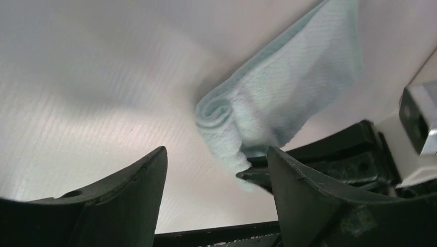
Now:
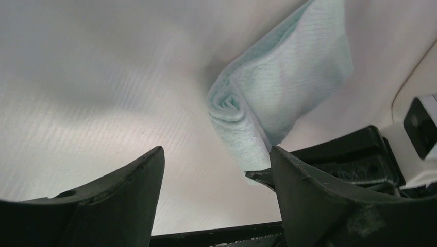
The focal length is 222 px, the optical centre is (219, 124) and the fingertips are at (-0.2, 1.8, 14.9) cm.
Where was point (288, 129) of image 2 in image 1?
[297, 128]
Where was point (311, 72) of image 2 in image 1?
[322, 72]
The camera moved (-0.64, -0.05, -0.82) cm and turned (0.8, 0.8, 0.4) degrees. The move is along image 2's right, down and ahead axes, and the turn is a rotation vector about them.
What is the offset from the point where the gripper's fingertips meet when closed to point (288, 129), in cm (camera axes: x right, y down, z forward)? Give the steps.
In image 1: (297, 128)
Lens distortion: small
Corrected for the turn = (297, 128) rotated by (-0.8, -0.8, -0.4) degrees = (294, 131)
Parallax in x = 294 − 288 = 6 px, too small to triangulate
Depth by eye ≈ 26.7 cm
Right of the camera = (x − centre x) × depth ÷ focal length = (288 − 219) × 26.7 ÷ 222 = 8.3 cm
Down from the camera = (y − centre y) × depth ÷ focal length = (129 − 124) × 26.7 ÷ 222 = 0.6 cm
From the fingertips = (right, down, depth) − fingertips = (8.3, 0.6, 26.7) − (-0.2, 1.8, 14.9) = (8.5, -1.2, 11.8) cm
Is that point where the fingertips would close? no
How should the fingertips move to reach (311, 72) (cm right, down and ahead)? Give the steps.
In image 1: (322, 72)
Lens distortion: small
Corrected for the turn = (322, 72) rotated by (-0.8, -0.8, -0.4) degrees = (318, 75)
Parallax in x = 318 − 311 = 7 px, too small to triangulate
Depth by eye ≈ 24.3 cm
Right of the camera = (x − centre x) × depth ÷ focal length = (311 − 219) × 24.3 ÷ 222 = 10.1 cm
Down from the camera = (y − centre y) × depth ÷ focal length = (72 − 124) × 24.3 ÷ 222 = -5.7 cm
From the fingertips = (right, down, depth) − fingertips = (10.1, -5.7, 24.3) − (-0.2, 1.8, 14.9) = (10.3, -7.5, 9.4) cm
Is that point where the fingertips would close? no
